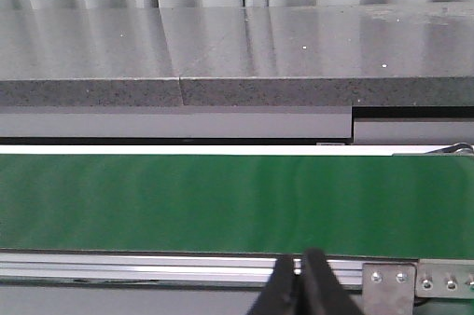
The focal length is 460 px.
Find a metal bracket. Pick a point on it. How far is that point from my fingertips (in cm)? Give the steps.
Where the fingertips would meet: pixel (307, 287), depth ~ 11.7 cm
Metal bracket: pixel (388, 283), depth ~ 29.7 cm
Forward = object depth - fingertip depth = 29.7 - 11.7 = 18.0 cm
Right of the fingertips ~ 5.7 cm
Down from the fingertips ~ 4.7 cm
Total distance = sqrt(forward**2 + right**2 + down**2) = sqrt(18.0**2 + 5.7**2 + 4.7**2) = 19.5 cm
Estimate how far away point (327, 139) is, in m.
0.63
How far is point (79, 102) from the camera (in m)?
0.61
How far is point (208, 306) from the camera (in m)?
0.36
